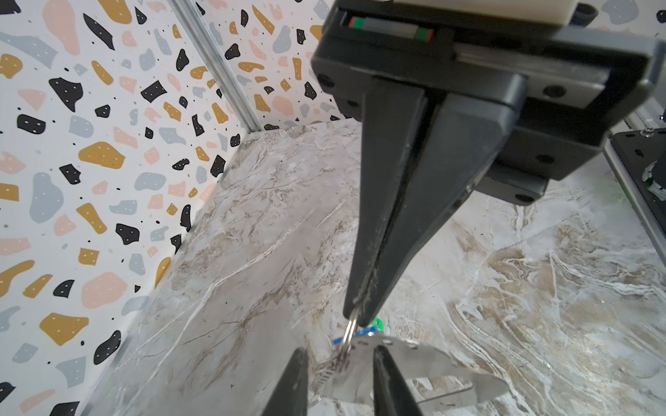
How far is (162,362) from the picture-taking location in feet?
1.272

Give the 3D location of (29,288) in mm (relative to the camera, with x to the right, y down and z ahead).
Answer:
(-411, 102, 360)

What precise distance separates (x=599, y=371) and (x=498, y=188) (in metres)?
0.268

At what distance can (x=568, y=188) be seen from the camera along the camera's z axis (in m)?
0.360

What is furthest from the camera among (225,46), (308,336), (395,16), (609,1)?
(225,46)

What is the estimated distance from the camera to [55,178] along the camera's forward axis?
0.391 m

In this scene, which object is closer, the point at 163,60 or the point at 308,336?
the point at 308,336

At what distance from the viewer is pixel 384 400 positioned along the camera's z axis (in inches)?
2.68

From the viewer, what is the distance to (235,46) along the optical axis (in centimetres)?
63.6

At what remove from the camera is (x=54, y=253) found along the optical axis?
38.5 centimetres

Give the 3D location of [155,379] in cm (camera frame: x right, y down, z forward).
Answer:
(-25.4, 23.0, 37.5)

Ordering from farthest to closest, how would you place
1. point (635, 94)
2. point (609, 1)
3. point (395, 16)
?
point (609, 1), point (395, 16), point (635, 94)

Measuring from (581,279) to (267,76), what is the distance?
0.703 meters

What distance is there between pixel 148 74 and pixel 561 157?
0.654m

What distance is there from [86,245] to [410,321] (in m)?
0.501

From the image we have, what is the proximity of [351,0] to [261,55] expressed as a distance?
2.057 ft

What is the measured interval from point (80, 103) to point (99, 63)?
0.250 ft

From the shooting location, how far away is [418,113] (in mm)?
82

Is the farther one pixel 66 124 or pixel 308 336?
pixel 66 124

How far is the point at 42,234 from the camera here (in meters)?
0.376

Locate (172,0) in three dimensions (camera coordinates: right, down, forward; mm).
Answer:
(-332, -401, 562)

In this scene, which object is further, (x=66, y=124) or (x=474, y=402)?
(x=66, y=124)

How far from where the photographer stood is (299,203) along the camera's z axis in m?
0.506
